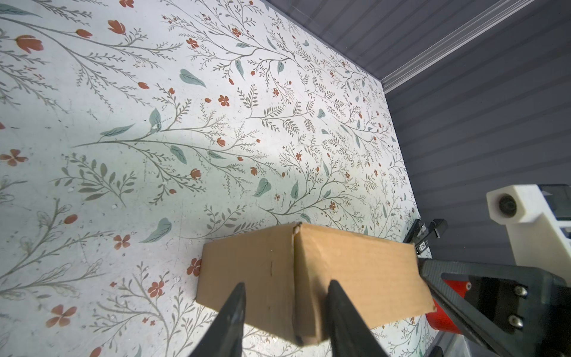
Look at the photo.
> Relative to the gripper's current aim, how far over and up or down is the paper box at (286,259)?
0 cm right and 1 cm up should do it.
> What's the distance to the paper box from the camera position?
Close to 10 cm.
